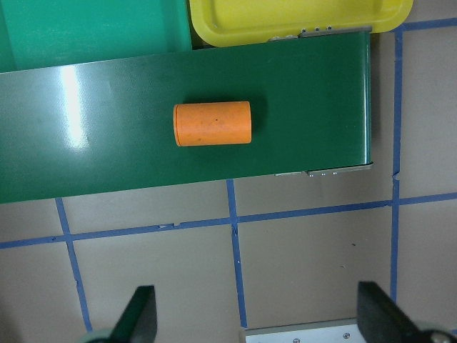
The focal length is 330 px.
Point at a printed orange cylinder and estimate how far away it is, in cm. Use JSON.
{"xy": [210, 123], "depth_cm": 34.3}
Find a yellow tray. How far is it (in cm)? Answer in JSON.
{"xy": [226, 23], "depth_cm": 42.0}
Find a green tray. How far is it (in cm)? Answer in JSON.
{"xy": [43, 32], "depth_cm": 41.8}
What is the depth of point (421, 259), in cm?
51.0
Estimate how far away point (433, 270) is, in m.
0.515
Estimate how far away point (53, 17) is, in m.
0.414
